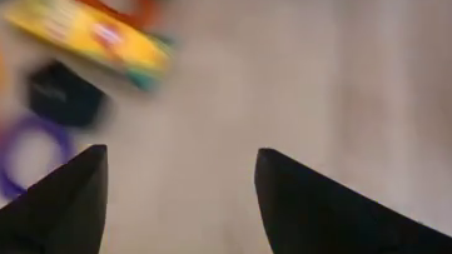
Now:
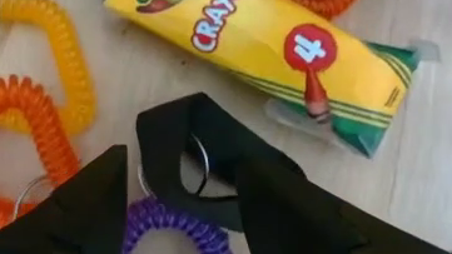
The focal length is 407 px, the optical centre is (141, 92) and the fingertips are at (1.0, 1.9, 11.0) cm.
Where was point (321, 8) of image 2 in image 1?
[130, 20]
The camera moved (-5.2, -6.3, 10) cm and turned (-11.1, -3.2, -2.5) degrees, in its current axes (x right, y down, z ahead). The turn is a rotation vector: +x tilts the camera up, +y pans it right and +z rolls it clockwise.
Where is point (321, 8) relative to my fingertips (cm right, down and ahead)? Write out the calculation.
Same point in image 1: (130, 20)
Lens distortion: small
Without the rotation = (130, 20) rotated by (11.1, 3.2, 2.5) degrees = (158, -65)
Disparity in x = 158 − 321 = -163 px
Pixels from centre = 158 − 141 = 17 px
Depth = (focal length × move right − pixels from centre × move ahead) / disparity = (407 × (-5.2) − 17 × 10) / (-163) = (-2116.4 − 170) / (-163) = -2286.4 / (-163) = 14.0 cm
Right of the camera = (x − centre x) × depth / focal length = (321 − 141) × 14.0 / 407 = 6.2 cm
Down from the camera = (y − centre y) × depth / focal length = (8 − 92) × 14.0 / 407 = -2.9 cm
Offset = (right, down, depth) − fingertips = (6.2, -2.9, 14.0) − (1.0, 1.9, 11.0) = (5.2, -4.8, 3.0) cm
Would closing now pinch that exact spot? no
